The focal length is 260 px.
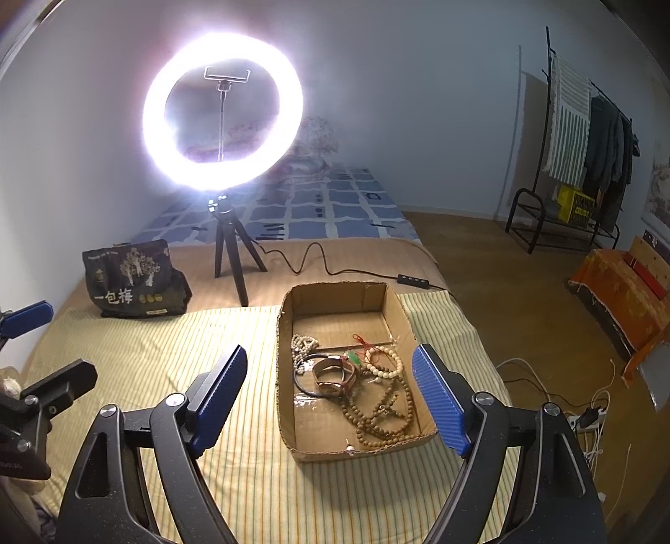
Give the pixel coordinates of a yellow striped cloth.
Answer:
(159, 352)

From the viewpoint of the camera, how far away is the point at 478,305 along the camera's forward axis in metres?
0.977

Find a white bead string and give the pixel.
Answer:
(304, 345)

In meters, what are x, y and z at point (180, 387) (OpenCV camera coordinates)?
(-0.218, 0.160, 0.307)

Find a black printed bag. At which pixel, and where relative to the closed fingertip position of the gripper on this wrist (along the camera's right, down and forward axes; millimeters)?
(130, 278), offset (-379, -35, 253)

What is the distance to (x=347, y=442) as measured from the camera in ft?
0.852

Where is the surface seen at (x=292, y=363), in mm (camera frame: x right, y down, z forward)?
(-53, 122, 354)

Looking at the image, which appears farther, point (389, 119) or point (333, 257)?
point (389, 119)

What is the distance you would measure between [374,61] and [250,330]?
1702 millimetres

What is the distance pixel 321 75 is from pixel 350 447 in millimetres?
1776

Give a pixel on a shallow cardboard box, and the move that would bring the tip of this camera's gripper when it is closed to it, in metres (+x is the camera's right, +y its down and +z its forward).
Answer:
[285, 402], offset (-0.052, 0.107, 0.141)

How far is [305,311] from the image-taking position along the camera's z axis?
0.432 m

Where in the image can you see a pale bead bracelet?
(387, 364)

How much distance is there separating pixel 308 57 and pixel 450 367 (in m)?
1.741

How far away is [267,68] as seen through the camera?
28.4 centimetres

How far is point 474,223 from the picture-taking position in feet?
5.592

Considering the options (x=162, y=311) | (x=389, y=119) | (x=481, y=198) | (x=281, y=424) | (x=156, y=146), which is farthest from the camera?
(x=481, y=198)

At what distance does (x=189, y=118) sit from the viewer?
301mm

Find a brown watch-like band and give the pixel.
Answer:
(333,375)

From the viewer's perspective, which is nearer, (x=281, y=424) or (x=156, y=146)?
(x=281, y=424)

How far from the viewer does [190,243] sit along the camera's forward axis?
0.676 metres

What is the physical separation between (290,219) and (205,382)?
0.785 meters

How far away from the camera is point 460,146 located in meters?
1.490
